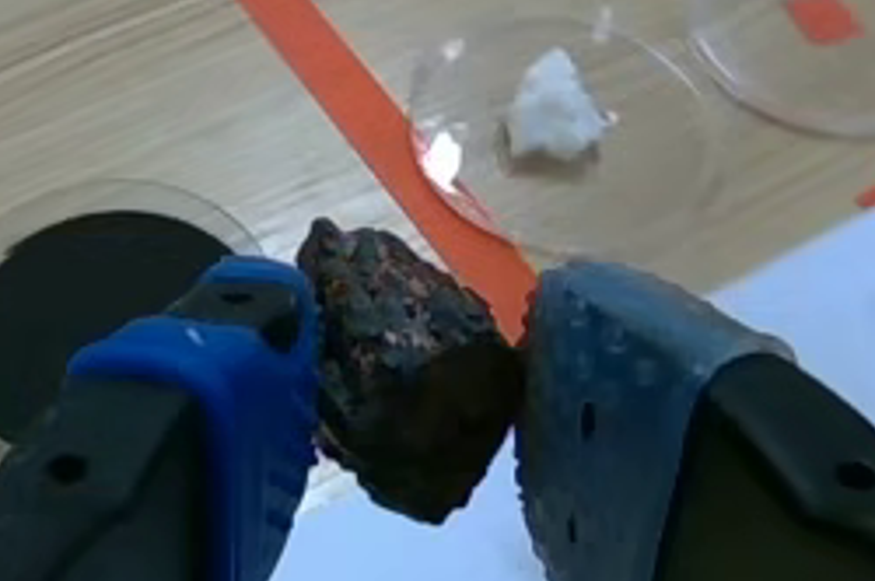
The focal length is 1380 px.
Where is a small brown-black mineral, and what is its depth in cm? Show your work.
Position in the image: (418, 362)
Endpoints: (326, 451), (451, 278)
Size in pixels = sqrt((451 - 326)^2 + (451 - 278)^2) = 213 px
Physical size ≈ 2.4 cm
Depth = focal length * physical size / size in pixels = 1380 * 2.4 / 213 = 15.5 cm
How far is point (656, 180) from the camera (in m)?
0.40
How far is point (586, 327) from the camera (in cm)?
13.4
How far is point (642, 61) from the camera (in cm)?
42.6
